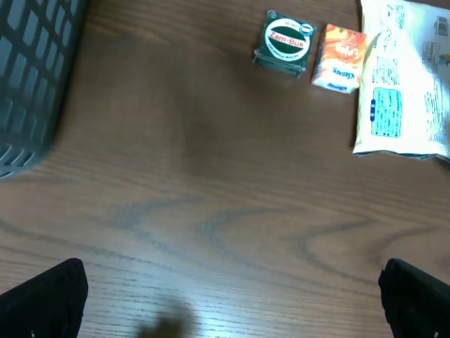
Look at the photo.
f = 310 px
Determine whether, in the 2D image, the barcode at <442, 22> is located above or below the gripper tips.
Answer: Above.
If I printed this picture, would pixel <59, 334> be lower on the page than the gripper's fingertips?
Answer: Yes.
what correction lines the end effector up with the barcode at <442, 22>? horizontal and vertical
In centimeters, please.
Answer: Right: 26.5 centimetres, up: 7.2 centimetres.
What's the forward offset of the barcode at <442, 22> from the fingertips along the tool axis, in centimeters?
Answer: Around 35.1 centimetres.
